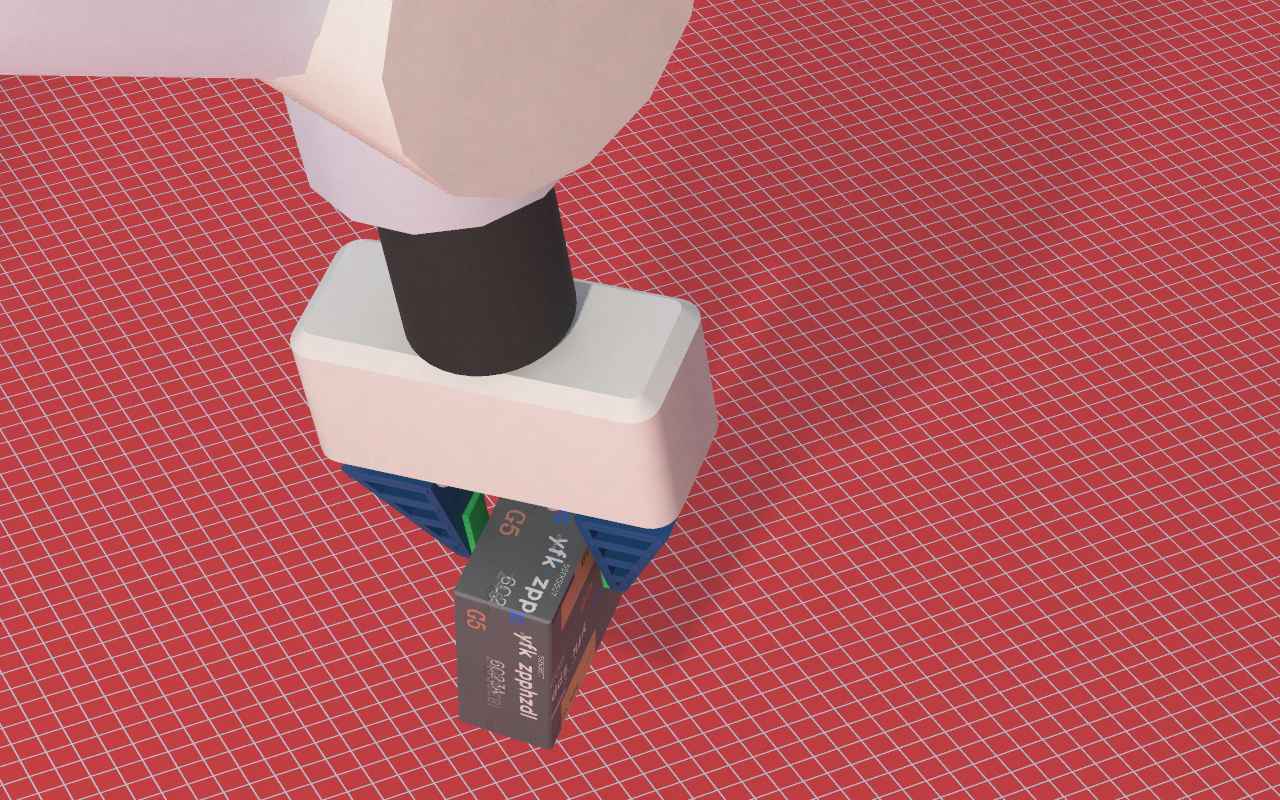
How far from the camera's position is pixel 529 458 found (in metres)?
0.970

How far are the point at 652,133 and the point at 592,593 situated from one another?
17.86 inches

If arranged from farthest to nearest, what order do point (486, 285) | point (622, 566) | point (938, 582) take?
point (938, 582)
point (622, 566)
point (486, 285)

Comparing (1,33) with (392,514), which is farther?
(392,514)

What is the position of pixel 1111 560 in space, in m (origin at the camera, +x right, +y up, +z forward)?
(0.165, -0.056, 1.234)

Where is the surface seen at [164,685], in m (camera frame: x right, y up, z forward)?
(-0.159, -0.095, 1.178)

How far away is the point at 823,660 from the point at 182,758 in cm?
21.7

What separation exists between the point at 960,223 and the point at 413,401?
19.12 inches

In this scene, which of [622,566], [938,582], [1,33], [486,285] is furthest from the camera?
[938,582]

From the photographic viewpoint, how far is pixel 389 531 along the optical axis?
49.09 inches

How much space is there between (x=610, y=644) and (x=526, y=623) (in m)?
0.194

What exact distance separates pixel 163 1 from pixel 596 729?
1.454 feet

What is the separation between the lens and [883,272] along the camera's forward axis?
4.533 ft

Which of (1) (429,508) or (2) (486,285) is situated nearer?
(2) (486,285)

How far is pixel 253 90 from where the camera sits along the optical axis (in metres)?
1.494

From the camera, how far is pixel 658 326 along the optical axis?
37.68 inches

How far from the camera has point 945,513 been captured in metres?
1.256

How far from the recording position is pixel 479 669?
1033mm

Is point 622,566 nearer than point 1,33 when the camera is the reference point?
No

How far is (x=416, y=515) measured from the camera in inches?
40.73

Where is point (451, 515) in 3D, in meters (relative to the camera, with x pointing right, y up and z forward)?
(-0.055, -0.034, 1.029)

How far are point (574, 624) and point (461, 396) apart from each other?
10.4cm

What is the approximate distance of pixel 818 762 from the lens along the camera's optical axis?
1.148 m
